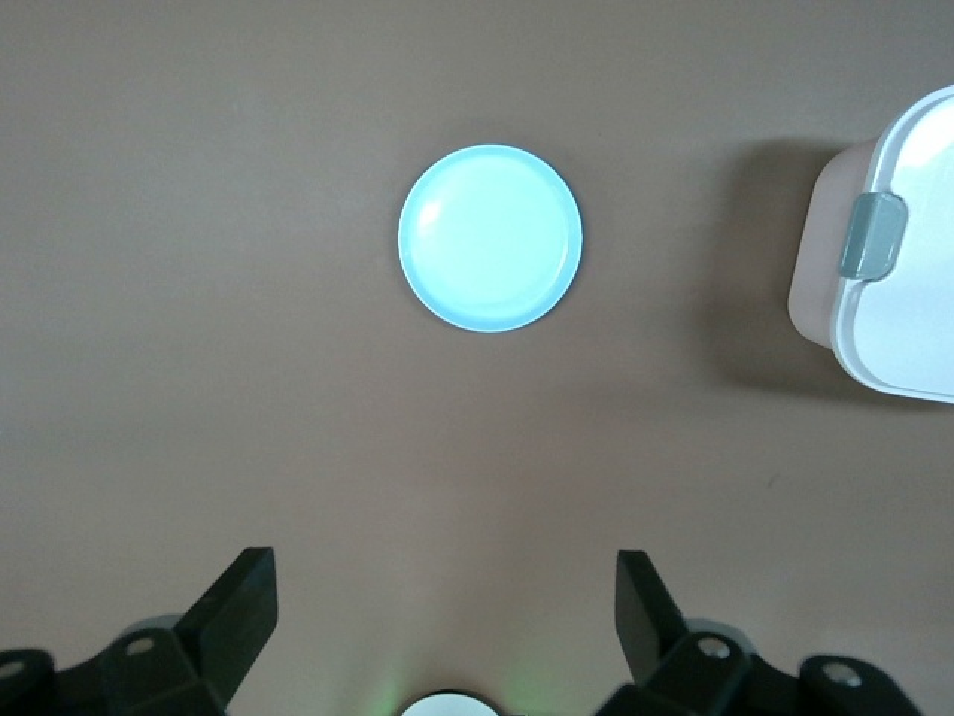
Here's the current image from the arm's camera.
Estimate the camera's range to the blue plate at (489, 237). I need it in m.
0.591 m

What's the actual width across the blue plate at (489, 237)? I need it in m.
0.187 m

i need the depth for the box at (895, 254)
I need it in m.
0.441 m

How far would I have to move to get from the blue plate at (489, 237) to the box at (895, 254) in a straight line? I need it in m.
0.348 m

